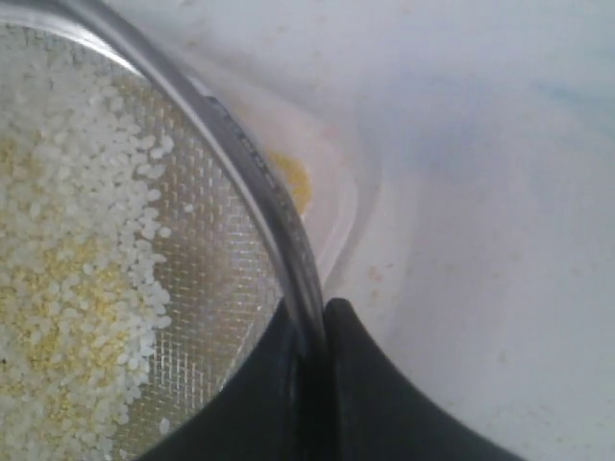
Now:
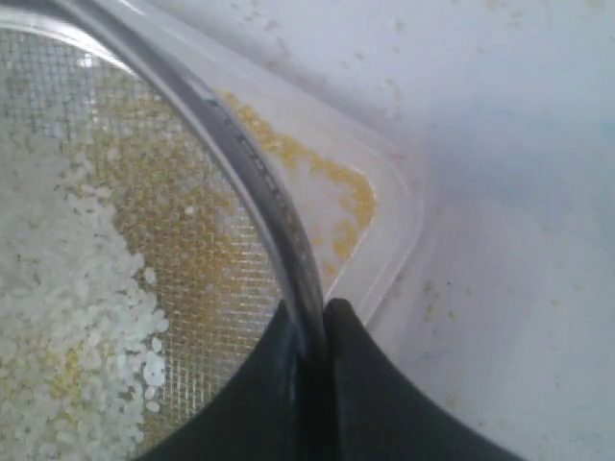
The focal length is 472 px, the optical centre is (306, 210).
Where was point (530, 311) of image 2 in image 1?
[474, 288]
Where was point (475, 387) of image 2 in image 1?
[424, 370]
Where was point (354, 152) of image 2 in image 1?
[284, 134]
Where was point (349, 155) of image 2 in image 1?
[280, 137]
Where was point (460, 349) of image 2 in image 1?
[407, 331]
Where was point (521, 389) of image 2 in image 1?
[470, 368]
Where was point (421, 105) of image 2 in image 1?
[350, 81]
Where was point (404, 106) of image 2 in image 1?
[332, 83]
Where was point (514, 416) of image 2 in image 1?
[465, 396]
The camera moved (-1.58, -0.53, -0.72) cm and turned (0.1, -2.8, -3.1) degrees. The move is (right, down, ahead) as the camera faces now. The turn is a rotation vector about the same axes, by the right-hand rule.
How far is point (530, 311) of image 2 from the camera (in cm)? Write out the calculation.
In image 1: (474, 288)
Lens distortion: small
With the camera's turn undone = (474, 288) rotated by (-0.1, 2.8, 3.1) degrees = (496, 300)
Shift in x = 496 - 530 = -34 px
Pixels from centre = 496 - 306 = 190 px
Depth = (focal length * move right - pixels from centre * move ahead) / shift = (472 * (-1.58) - 190 * (-0.72)) / (-34) = (-745.76 - (-136.8)) / (-34) = -608.96 / (-34) = 17.9 cm
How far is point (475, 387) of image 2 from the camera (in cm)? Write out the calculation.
In image 1: (424, 370)
Lens distortion: small
With the camera's turn undone = (424, 370) rotated by (-0.1, 2.8, 3.1) degrees = (440, 380)
Shift in x = 440 - 475 = -35 px
Pixels from centre = 440 - 306 = 134 px
Depth = (focal length * move right - pixels from centre * move ahead) / shift = (472 * (-1.58) - 134 * (-0.72)) / (-35) = (-745.76 - (-96.48)) / (-35) = -649.28 / (-35) = 18.6 cm
